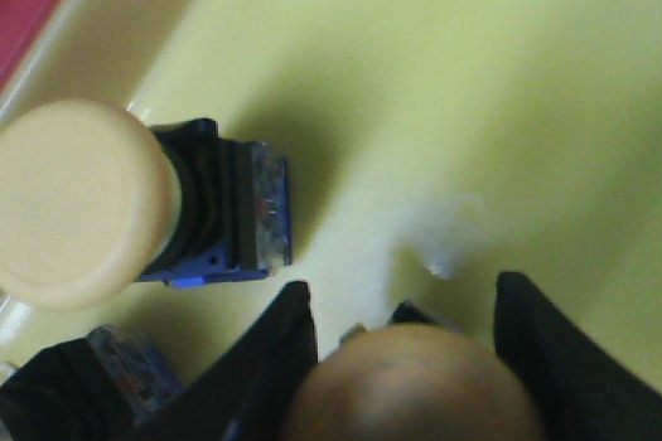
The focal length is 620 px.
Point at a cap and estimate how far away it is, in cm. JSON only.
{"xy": [91, 195], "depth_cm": 11.2}
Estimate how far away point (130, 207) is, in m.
0.111
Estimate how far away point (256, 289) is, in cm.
18.5
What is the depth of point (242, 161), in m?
0.158
